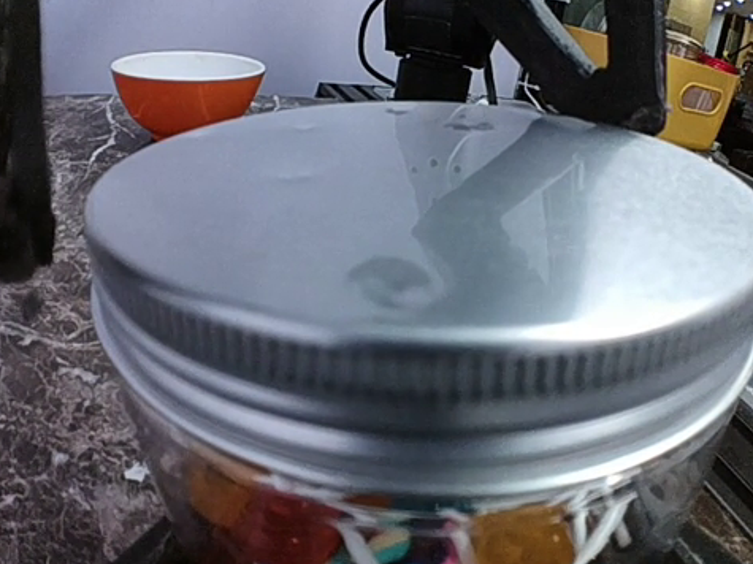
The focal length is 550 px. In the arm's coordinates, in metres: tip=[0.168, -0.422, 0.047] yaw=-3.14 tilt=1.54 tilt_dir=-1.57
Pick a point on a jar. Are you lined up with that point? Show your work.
Jar: pixel (431, 347)
Going straight down, the gripper lands at: (419, 527)
Offset right in the picture ~ -0.011 m, ignoring height (the point only appears right of the landing spot because of the viewpoint)
Offset up in the picture ~ -0.030 m, ignoring height (the point only appears above the landing spot because of the viewpoint)
Picture right, in the arm's axes = (cos(yaw), sin(yaw)) = (cos(-3.14), sin(-3.14)) = (-1.000, -0.002)
Picture up, in the arm's axes = (-sin(yaw), cos(yaw)) = (0.002, -1.000)
Move = offset right * picture right + offset up * picture up = -0.011 * (-1.000, -0.002) + (-0.030) * (0.002, -1.000) = (0.011, 0.030) m
Target = tip + move = (0.168, -0.422) + (0.011, 0.030) = (0.179, -0.392) m
Distance to move = sqrt(0.011**2 + 0.030**2) = 0.032 m
Lined up (within 0.02 m)? 0.032 >= 0.02, so no
